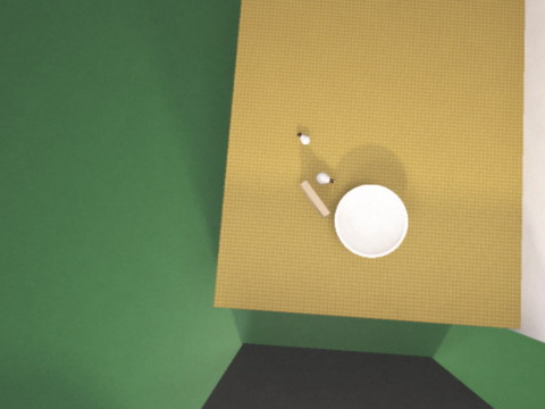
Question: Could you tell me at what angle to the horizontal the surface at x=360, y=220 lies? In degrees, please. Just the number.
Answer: 1

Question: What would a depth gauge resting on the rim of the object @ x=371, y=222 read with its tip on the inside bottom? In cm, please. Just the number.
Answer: 6.5

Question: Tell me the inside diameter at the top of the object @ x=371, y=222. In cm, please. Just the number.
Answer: 15.6

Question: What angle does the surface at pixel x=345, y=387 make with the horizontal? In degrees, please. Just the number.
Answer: 90

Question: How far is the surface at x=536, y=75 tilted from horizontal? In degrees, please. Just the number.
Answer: 90

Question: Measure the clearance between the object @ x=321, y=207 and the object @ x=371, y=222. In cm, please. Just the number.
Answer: 1.3

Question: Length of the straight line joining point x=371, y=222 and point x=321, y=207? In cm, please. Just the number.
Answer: 14.3

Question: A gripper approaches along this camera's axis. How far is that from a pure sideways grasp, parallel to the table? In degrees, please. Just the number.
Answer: 83

